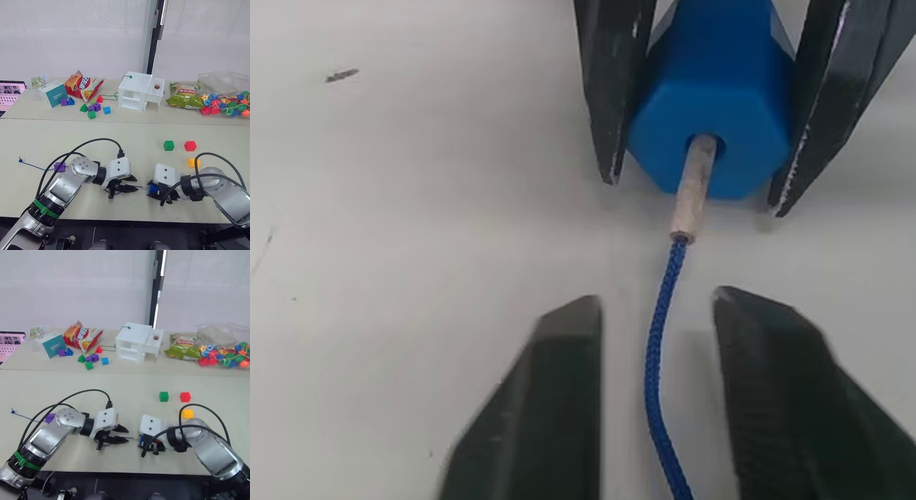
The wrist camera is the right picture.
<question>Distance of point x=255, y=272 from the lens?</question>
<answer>Around 0.123 m</answer>
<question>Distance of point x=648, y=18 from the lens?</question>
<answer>Around 0.106 m</answer>
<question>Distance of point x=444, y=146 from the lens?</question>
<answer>Around 0.136 m</answer>
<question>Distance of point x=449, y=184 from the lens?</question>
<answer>Around 0.131 m</answer>
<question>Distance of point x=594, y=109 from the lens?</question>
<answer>Around 0.110 m</answer>
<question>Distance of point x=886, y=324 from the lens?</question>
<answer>Around 0.111 m</answer>
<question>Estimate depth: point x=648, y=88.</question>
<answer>Around 0.109 m</answer>
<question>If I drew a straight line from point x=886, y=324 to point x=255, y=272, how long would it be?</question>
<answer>Around 0.120 m</answer>
